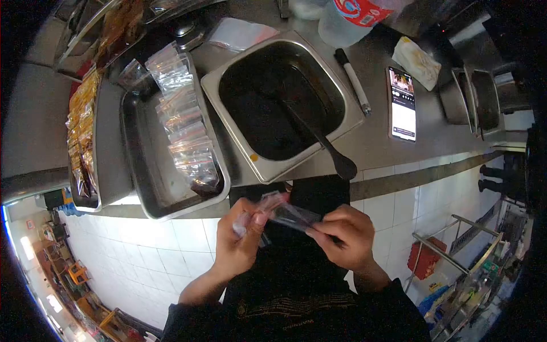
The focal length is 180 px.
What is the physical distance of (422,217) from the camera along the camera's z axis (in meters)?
1.11

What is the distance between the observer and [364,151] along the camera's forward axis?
303mm

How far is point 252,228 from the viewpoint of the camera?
0.22 meters

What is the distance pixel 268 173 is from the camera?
8.35 inches

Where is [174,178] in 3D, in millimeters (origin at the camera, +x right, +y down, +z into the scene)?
(-195, 19, 315)

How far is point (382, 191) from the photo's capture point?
43.89 inches

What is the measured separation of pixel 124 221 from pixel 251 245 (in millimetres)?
1753

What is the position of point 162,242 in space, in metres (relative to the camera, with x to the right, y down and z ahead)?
(-0.979, 0.666, 1.267)

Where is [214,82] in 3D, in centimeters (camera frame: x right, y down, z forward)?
(-7.7, -11.9, 21.1)

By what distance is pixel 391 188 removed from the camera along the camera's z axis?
112.6cm

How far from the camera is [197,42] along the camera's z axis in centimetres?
28.9

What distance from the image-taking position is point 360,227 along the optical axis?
20.2 centimetres

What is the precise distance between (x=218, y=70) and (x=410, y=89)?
0.40 m

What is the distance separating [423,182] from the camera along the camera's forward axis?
120.8cm
